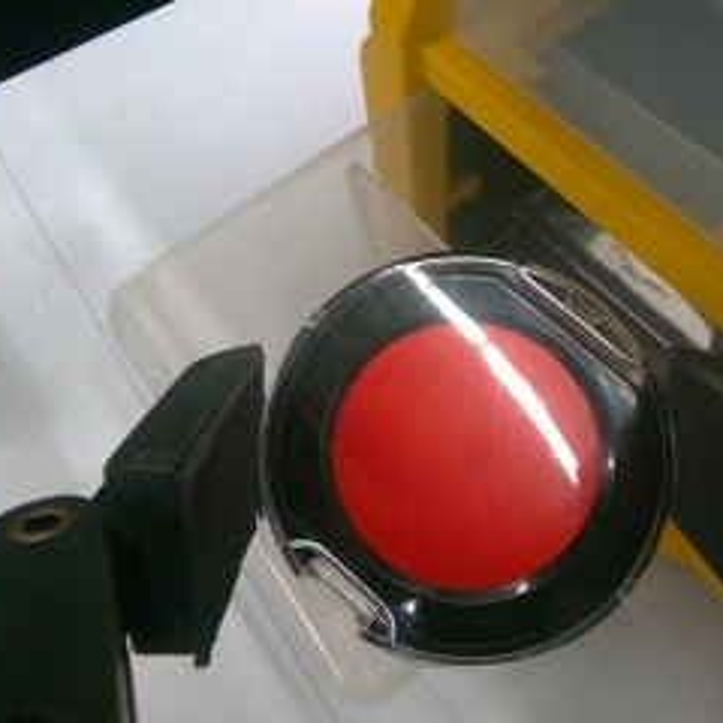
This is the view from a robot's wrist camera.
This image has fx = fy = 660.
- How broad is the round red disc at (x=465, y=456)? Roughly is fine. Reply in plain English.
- My estimate is 3 centimeters.
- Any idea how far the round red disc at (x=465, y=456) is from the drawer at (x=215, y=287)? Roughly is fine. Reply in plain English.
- Roughly 13 centimeters.
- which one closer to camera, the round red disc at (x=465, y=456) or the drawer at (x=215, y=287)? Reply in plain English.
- Pretty sure it's the round red disc.
